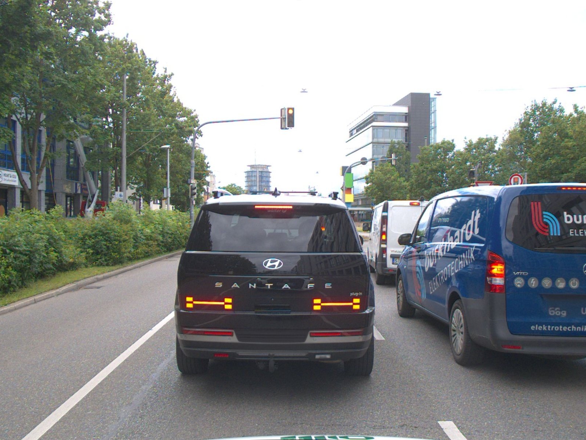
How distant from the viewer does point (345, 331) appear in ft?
16.2

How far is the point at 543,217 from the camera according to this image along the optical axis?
5.48m

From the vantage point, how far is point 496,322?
218 inches

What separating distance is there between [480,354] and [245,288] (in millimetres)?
2716

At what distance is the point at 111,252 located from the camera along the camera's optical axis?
58.0 feet

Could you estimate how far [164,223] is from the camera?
2298cm

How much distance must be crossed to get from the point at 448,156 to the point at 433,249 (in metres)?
60.5

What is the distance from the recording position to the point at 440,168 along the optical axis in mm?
64350

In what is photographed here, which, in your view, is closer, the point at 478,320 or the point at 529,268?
the point at 529,268

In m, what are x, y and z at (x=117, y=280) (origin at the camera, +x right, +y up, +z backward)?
(-4.64, -1.52, -15.62)

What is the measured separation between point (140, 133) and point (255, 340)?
39.8m

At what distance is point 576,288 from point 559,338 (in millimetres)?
471

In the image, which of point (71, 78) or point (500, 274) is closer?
point (500, 274)

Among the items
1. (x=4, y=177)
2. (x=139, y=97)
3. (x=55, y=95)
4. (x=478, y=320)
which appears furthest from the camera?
(x=139, y=97)

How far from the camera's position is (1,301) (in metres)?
10.9

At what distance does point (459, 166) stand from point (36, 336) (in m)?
57.0

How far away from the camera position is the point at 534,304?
17.8ft

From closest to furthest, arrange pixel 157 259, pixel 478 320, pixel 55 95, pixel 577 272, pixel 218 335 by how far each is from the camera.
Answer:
1. pixel 218 335
2. pixel 577 272
3. pixel 478 320
4. pixel 157 259
5. pixel 55 95

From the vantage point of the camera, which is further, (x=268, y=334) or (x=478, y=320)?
(x=478, y=320)

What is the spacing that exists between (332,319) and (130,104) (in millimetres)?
40005

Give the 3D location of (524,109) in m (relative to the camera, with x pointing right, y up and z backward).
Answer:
(25.35, 11.51, -64.55)

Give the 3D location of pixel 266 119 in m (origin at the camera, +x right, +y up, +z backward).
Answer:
(-1.27, 4.60, -28.30)

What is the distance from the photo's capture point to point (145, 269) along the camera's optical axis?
60.5 feet
